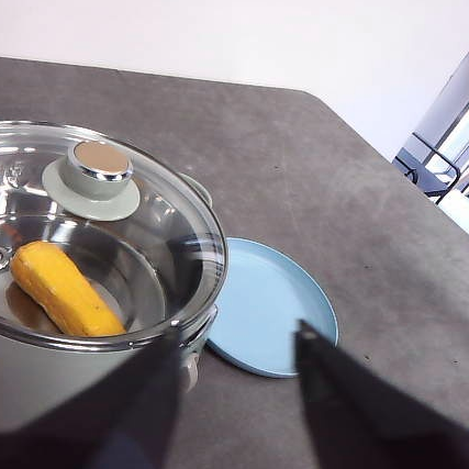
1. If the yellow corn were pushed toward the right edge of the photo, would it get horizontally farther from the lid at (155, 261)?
no
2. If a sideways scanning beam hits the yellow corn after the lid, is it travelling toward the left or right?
left
